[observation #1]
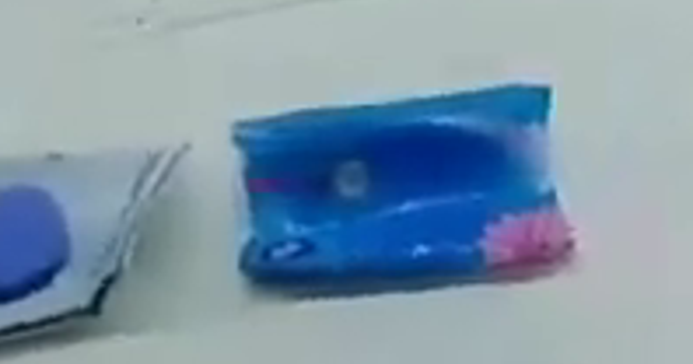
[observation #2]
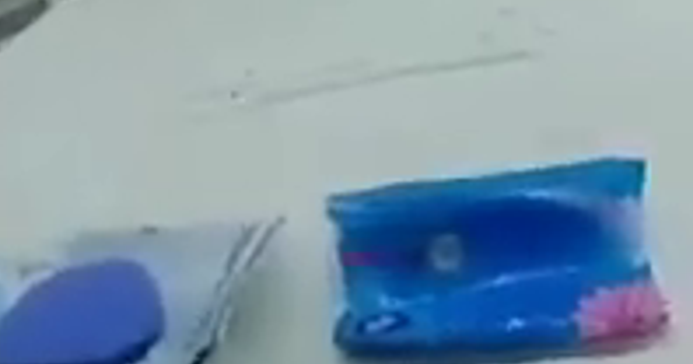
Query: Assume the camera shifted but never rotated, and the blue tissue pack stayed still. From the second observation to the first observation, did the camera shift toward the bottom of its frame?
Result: yes
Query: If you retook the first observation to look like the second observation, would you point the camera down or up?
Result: up
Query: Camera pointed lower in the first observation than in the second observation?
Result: yes
